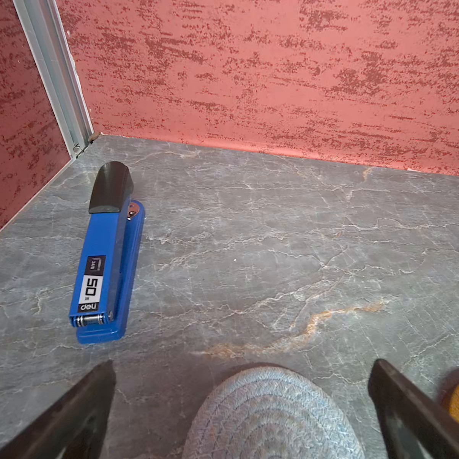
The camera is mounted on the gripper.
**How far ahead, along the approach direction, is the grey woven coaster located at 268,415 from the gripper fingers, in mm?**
39 millimeters

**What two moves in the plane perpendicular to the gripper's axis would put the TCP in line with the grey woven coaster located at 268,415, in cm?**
right 1.9 centimeters / down 9.2 centimeters

